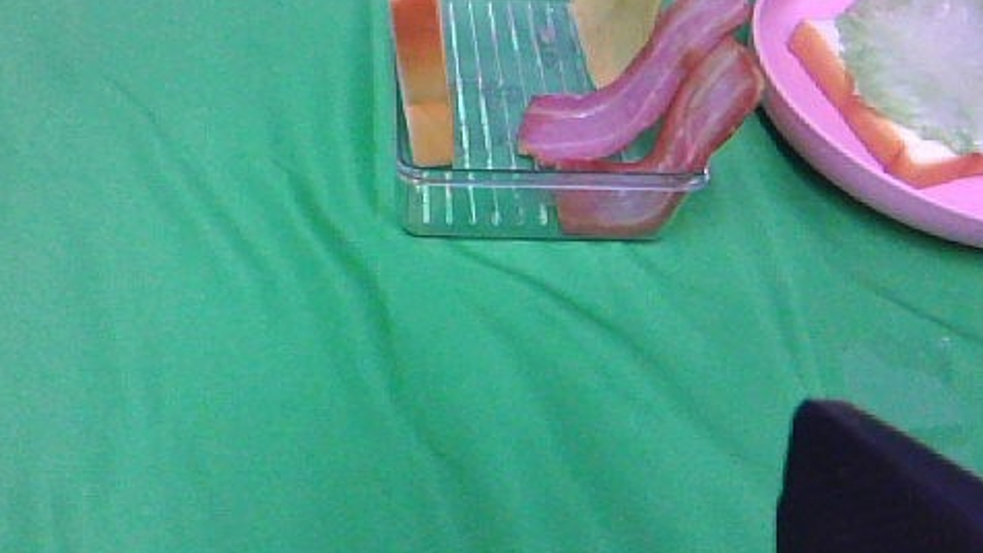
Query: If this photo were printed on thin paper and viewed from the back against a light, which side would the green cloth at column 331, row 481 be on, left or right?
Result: right
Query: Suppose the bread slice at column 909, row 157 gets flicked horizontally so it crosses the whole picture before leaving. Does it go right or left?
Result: left
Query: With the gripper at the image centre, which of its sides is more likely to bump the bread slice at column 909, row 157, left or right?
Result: right
